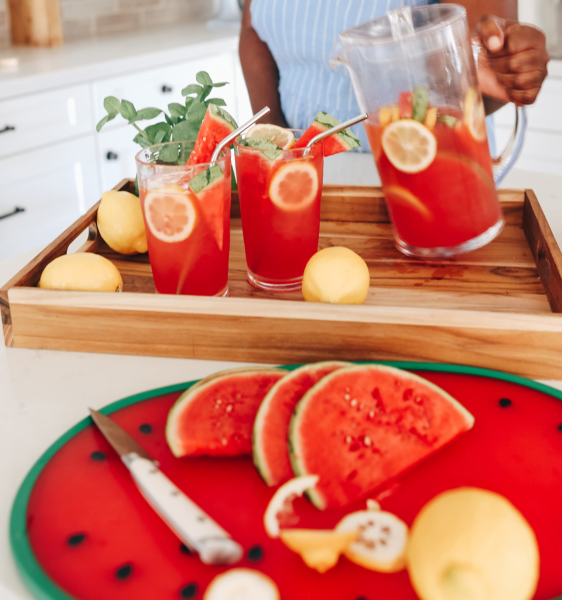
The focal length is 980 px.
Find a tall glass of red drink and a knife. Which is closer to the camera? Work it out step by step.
Tall glass of red drink: pixel (279, 211), depth ≈ 94.1 cm
Knife: pixel (171, 500), depth ≈ 69.1 cm
Comparison: 69.1 < 94.1
Closer to the camera: knife
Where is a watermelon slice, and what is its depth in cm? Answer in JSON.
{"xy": [368, 429], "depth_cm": 75.0}
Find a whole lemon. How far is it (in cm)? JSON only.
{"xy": [81, 273], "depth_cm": 90.6}
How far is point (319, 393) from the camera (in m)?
0.759
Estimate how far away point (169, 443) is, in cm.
74.7
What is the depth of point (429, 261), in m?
1.014
